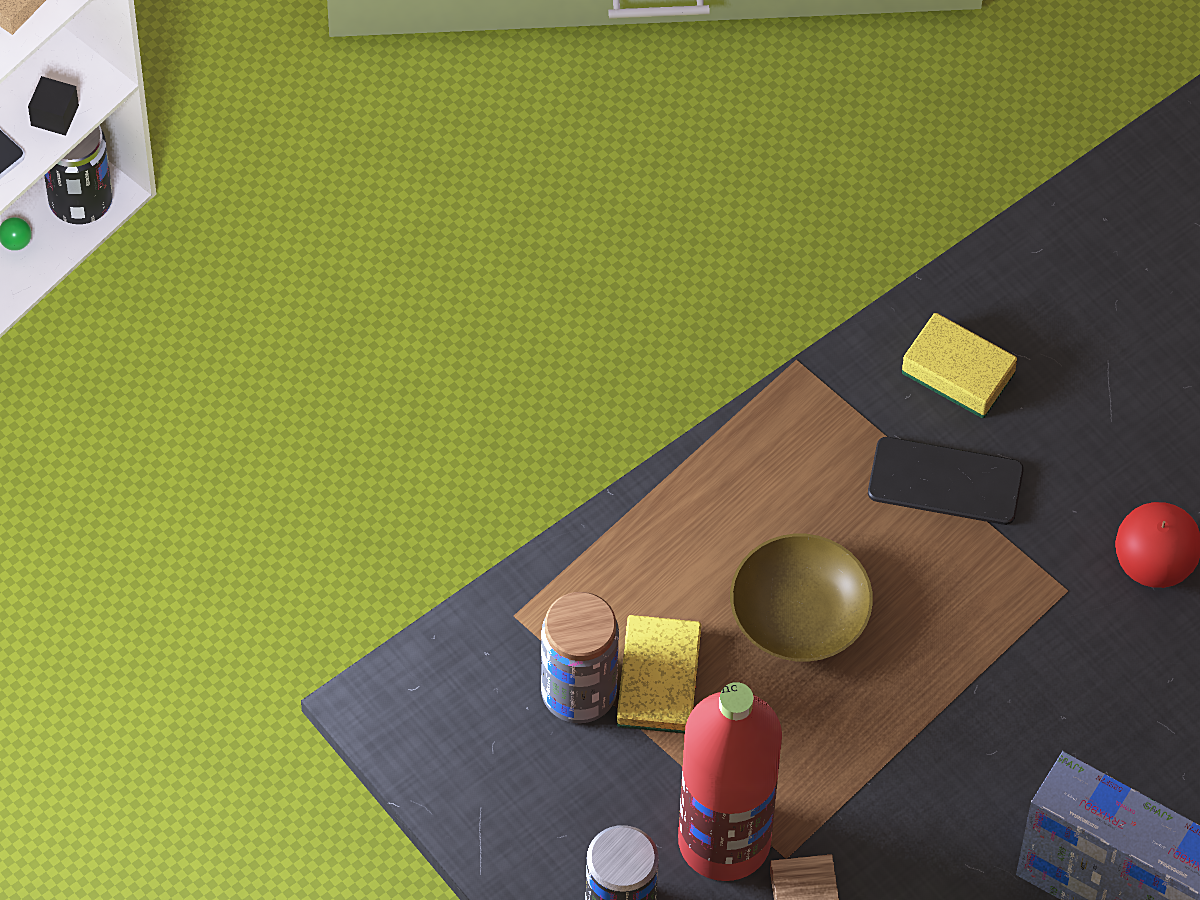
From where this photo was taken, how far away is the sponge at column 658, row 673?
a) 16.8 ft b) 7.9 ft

a

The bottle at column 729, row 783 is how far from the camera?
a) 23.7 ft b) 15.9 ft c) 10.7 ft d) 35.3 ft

b

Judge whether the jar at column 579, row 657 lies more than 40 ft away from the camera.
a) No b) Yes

a

